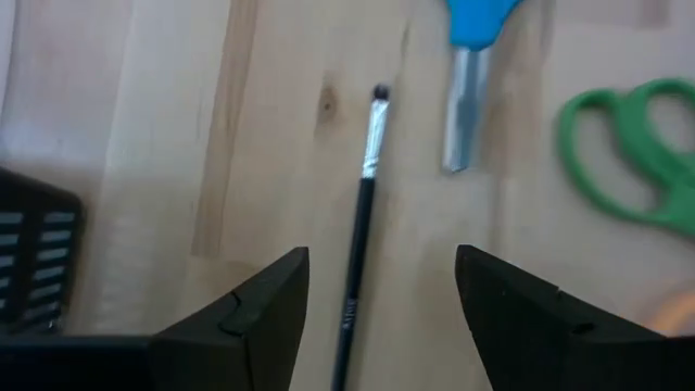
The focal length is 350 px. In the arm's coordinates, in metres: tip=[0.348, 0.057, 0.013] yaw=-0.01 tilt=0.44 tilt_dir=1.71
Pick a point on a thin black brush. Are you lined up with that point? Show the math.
Thin black brush: pixel (368, 185)
Spot straight below the gripper: (382, 254)
Offset right in the picture ≈ -0.005 m
Offset up in the picture ≈ 0.026 m
Picture right, in the arm's axes = (cos(yaw), sin(yaw)) = (cos(-0.01), sin(-0.01)) = (1.000, -0.010)
Picture up, in the arm's axes = (-sin(yaw), cos(yaw)) = (0.010, 1.000)
Move = offset right × picture right + offset up × picture up = -0.005 × (1.000, -0.010) + 0.026 × (0.010, 1.000) = (-0.005, 0.026) m
New position = tip + move = (0.348, 0.057) + (-0.005, 0.026) = (0.343, 0.083) m
Distance to move = √((-0.005)² + 0.026²) = 0.026 m
Lined up (within 0.02 m)? 0.026 ≥ 0.02, so no
